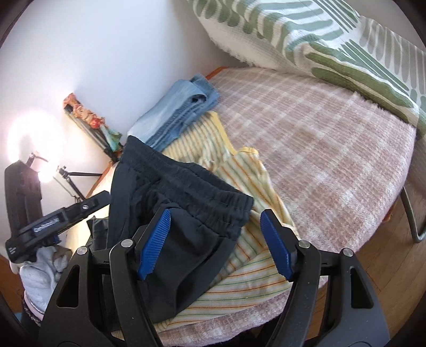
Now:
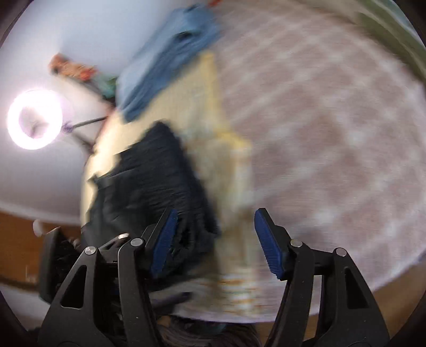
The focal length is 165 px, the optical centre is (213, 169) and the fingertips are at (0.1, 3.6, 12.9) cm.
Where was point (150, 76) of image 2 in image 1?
[168, 127]
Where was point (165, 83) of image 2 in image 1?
[180, 135]
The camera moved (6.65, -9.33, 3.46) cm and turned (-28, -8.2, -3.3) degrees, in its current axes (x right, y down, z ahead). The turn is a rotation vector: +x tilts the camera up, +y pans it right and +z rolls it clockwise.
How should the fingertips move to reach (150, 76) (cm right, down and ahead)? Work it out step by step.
In image 1: (168, 127)
Lens distortion: too large to triangulate
Estimated depth: about 24.8 cm
Right of the camera: about -11.4 cm
Down from the camera: about -16.8 cm
From the fingertips = (right, down, depth) - fingertips = (-11.4, -16.8, 24.8) - (0.1, 3.6, 12.9) = (-11.5, -20.4, 11.9) cm
Would the fingertips close on that exact spot? no
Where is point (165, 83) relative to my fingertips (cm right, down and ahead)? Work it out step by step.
In image 1: (180, 135)
Lens distortion: too large to triangulate
Estimated depth: about 25.7 cm
Right of the camera: about -8.5 cm
Down from the camera: about -15.3 cm
From the fingertips = (right, down, depth) - fingertips = (-8.5, -15.3, 25.7) - (0.1, 3.6, 12.9) = (-8.6, -18.9, 12.8) cm
Would the fingertips close on that exact spot? no
